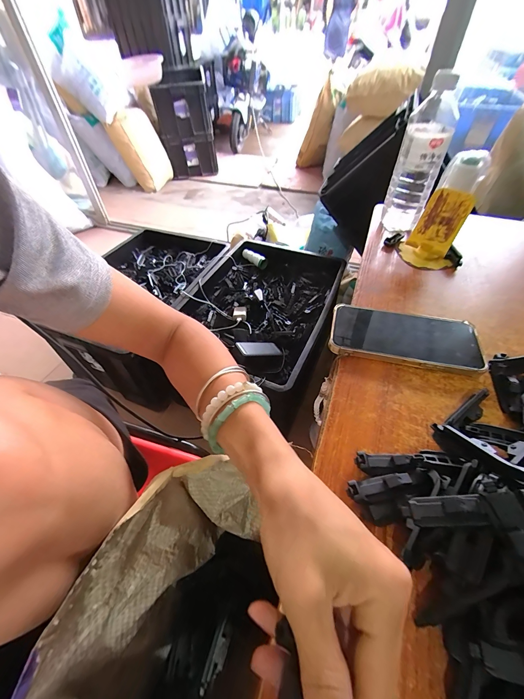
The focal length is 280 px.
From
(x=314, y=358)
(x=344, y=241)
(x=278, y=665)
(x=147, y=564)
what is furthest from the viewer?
(x=314, y=358)

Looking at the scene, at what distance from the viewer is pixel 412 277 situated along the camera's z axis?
0.441 m

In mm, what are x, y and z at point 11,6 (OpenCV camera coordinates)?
(-1059, -1449, 1196)

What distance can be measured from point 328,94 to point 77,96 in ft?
5.865

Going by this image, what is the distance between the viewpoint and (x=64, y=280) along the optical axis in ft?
0.657

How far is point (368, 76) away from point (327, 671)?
6.577 feet

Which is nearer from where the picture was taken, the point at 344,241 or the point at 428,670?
the point at 428,670

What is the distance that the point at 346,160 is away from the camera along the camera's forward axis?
1000mm

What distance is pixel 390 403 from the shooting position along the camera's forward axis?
0.294 meters

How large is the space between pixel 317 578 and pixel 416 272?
452 mm

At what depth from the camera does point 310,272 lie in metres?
1.033

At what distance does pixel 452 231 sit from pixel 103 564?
1.835ft

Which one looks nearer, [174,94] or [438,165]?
[438,165]

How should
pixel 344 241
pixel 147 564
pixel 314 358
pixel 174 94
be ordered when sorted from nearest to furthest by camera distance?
1. pixel 147 564
2. pixel 344 241
3. pixel 314 358
4. pixel 174 94

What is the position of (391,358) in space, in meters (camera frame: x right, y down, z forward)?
(0.148, 0.011, 0.324)

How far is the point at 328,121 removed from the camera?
212.9cm

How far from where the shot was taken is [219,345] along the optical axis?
0.927 feet

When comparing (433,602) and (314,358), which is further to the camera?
(314,358)

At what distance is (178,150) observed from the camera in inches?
91.50

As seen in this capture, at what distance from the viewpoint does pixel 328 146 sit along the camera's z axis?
6.966ft

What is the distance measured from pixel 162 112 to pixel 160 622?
2.874 metres

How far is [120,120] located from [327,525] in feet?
9.279

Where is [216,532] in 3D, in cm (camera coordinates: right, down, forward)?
(-5.7, 22.6, 35.0)
